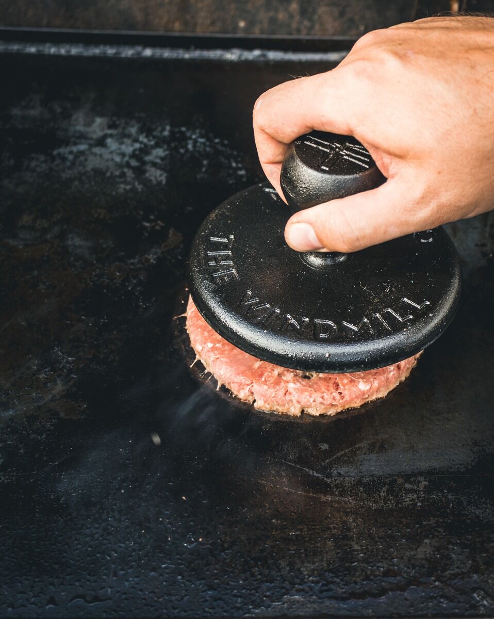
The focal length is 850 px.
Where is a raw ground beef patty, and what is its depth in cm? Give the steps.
Position in the image: (285, 380)
Edge pixels: (198, 356), (383, 395)
Apparent span = √((383 - 198)² + (395 - 356)²) = 189 px
Actual span ≈ 9.4 cm
Distance from the camera = focal length · actual span / apparent span = 850 · 9.4 / 189 = 42.3 cm
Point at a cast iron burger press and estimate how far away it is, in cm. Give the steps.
Position in the image: (320, 283)
Edge pixels: (196, 237), (454, 311)
Apparent span = √((454 - 196)² + (311 - 237)²) = 268 px
Actual span ≈ 12.8 cm
Distance from the camera = focal length · actual span / apparent span = 850 · 12.8 / 268 = 40.6 cm
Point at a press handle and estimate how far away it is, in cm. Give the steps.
Position in the image: (326, 176)
Edge pixels: (308, 259), (339, 135)
Apparent span = √((339 - 308)² + (259 - 135)²) = 128 px
Actual span ≈ 5.5 cm
Distance from the camera = focal length · actual span / apparent span = 850 · 5.5 / 128 = 36.5 cm
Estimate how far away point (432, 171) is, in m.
0.349
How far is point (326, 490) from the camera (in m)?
0.389
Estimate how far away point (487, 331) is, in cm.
45.8
